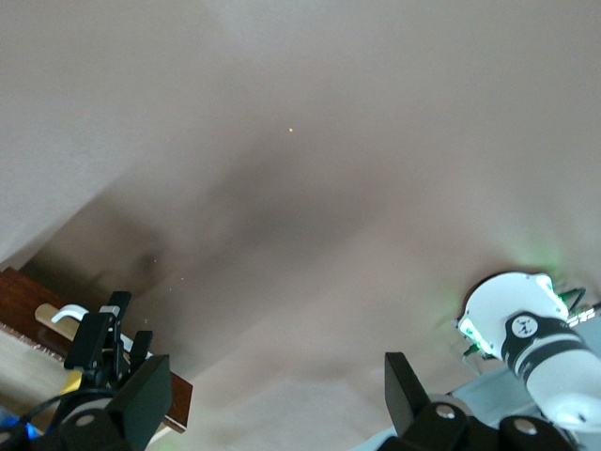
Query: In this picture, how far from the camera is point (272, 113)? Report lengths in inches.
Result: 19.9 inches
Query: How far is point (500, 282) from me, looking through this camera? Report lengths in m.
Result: 0.665 metres
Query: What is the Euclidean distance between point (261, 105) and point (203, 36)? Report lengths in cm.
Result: 11.0 centimetres
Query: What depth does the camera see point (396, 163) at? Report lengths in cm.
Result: 55.5 centimetres
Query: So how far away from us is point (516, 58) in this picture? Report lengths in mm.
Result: 493 millimetres
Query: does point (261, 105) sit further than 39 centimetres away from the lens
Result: yes
